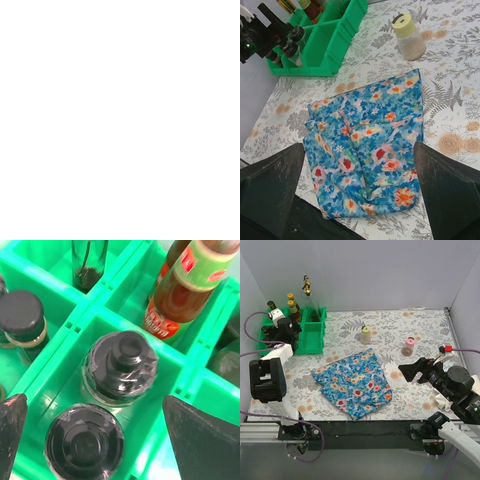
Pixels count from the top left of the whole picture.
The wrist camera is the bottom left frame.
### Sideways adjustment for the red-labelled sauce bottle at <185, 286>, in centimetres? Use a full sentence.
Measured sideways from the fingers, the position of the red-labelled sauce bottle at <185, 286> is 8 centimetres right.

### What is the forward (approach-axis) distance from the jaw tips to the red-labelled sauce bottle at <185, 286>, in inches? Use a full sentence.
The axial distance from the jaws to the red-labelled sauce bottle at <185, 286> is 4 inches.

